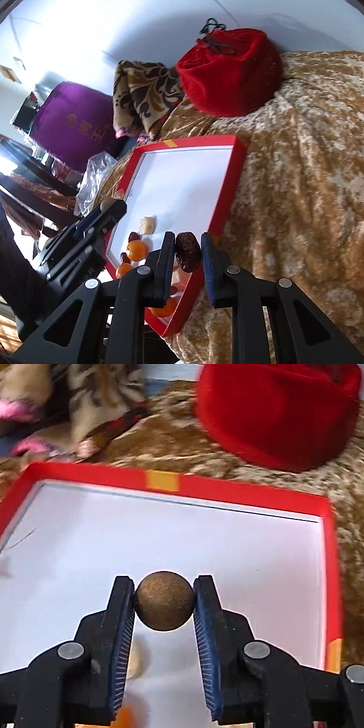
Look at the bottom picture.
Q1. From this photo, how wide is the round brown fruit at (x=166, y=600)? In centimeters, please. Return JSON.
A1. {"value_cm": 1.9}

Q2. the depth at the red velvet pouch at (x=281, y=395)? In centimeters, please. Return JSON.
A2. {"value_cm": 25.6}

